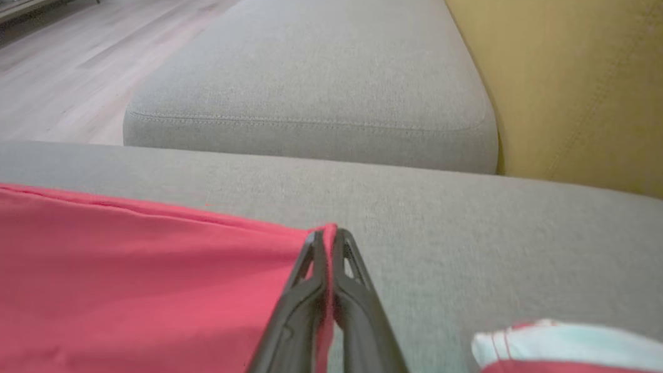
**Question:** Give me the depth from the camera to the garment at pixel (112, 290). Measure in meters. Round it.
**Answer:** roughly 0.16 meters

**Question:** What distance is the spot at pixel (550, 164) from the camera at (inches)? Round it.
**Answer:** roughly 14 inches

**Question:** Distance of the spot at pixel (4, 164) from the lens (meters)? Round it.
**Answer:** roughly 0.28 meters

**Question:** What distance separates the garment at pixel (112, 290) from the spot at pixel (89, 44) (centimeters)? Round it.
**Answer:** roughly 212 centimeters

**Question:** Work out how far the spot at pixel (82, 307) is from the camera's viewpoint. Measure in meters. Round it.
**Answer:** roughly 0.15 meters

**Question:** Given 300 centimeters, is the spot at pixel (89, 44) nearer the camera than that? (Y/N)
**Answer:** Y

